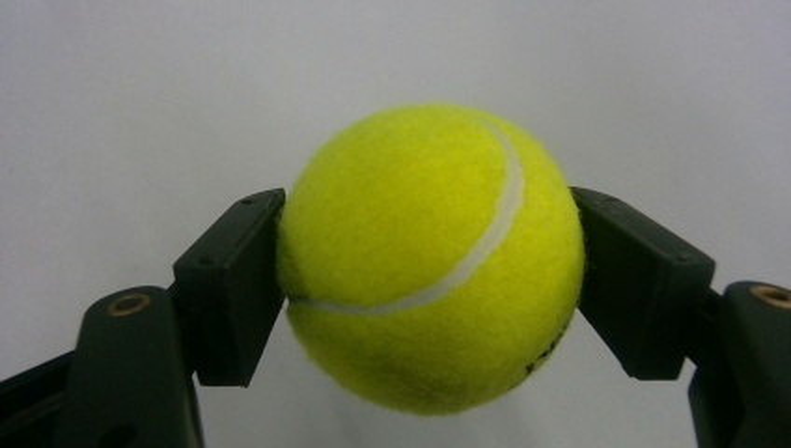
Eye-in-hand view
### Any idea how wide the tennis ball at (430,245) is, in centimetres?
6 centimetres, roughly.

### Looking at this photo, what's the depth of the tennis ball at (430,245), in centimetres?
Estimated at 7 centimetres.

